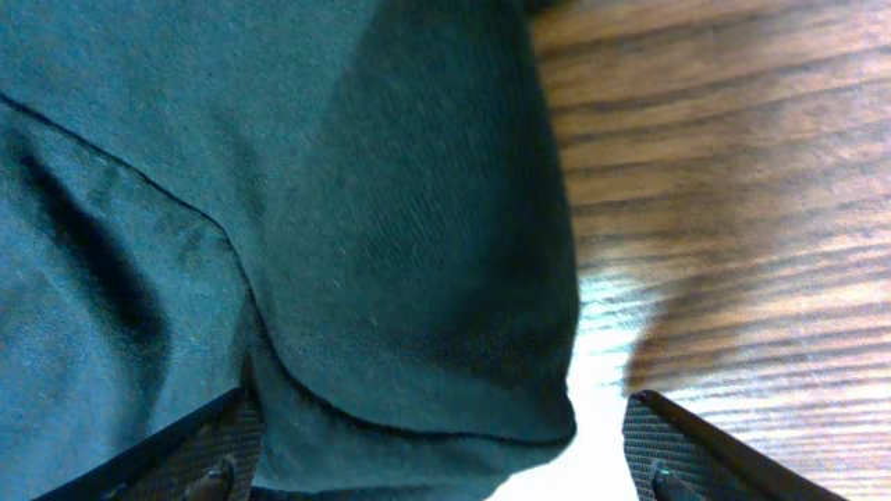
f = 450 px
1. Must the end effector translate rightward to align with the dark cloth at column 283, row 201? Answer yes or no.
no
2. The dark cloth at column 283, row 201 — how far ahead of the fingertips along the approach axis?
10 millimeters
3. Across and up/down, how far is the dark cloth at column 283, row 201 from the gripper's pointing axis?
30 millimeters left and 44 millimeters up
